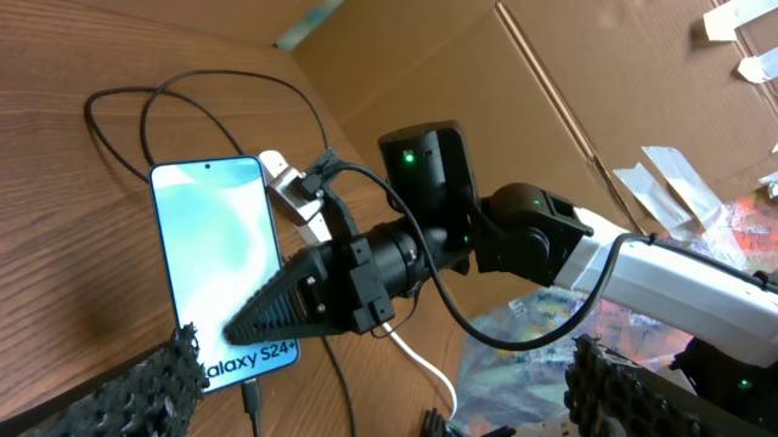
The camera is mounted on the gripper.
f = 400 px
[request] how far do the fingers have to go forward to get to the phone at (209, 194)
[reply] 17.9 cm
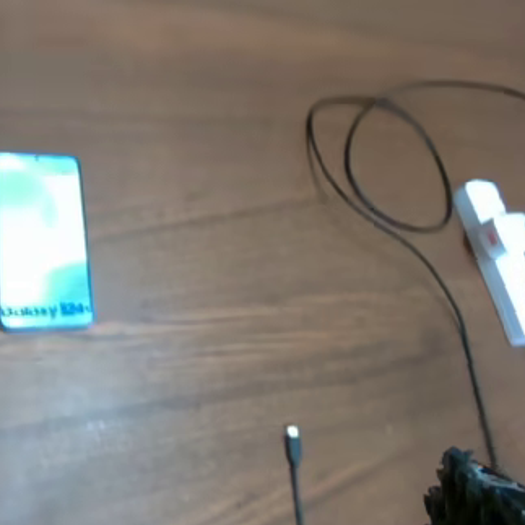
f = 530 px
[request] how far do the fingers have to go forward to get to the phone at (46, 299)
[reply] 30.6 cm
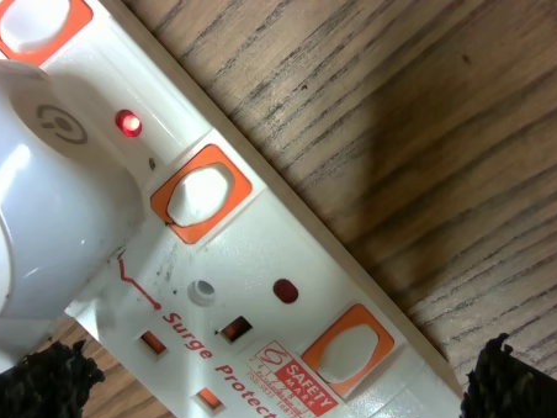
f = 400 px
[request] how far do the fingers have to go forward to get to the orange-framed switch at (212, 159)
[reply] 2.3 cm
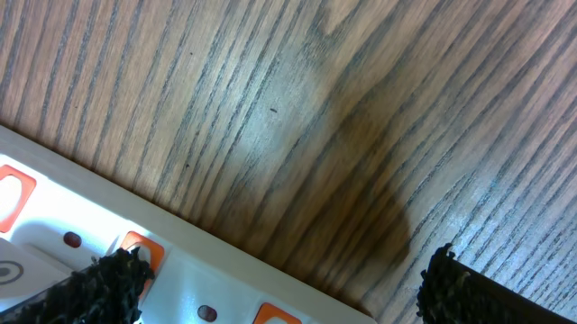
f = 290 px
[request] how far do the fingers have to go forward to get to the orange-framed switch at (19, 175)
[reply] 2.4 cm
